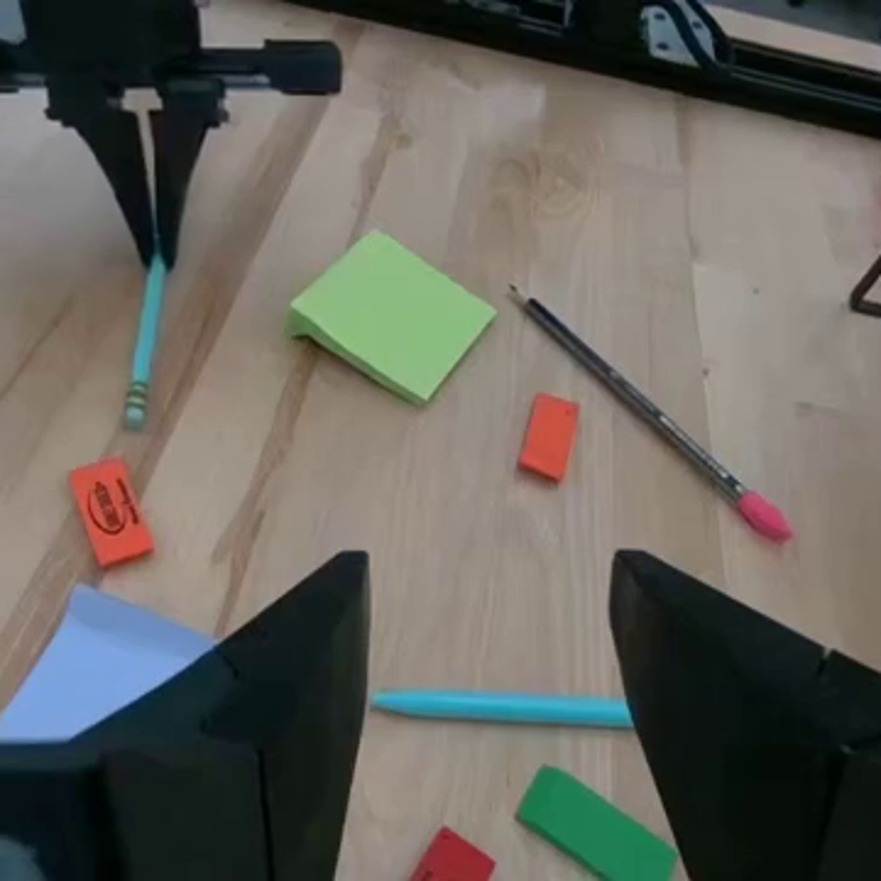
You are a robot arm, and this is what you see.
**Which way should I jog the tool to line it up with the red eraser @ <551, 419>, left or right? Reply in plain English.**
Hmm, right.

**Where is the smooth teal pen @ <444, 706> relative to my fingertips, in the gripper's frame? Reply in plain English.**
Shift 0.001 m right, 0.122 m down and 0.124 m forward.

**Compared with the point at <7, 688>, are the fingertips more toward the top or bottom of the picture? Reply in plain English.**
The fingertips are closer to the top edge than the point at <7, 688>.

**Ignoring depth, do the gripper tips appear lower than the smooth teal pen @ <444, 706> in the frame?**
No.

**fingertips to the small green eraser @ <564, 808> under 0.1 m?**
No

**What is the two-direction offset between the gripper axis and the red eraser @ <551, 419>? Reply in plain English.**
The in-plane displacement from the gripper axis to the red eraser @ <551, 419> amounts to 0.052 m right and 0.059 m down.

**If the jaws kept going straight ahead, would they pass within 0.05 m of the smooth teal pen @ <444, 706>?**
No

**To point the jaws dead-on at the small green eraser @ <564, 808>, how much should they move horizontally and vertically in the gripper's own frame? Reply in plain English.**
Go 0.039 m right and 0.144 m down.

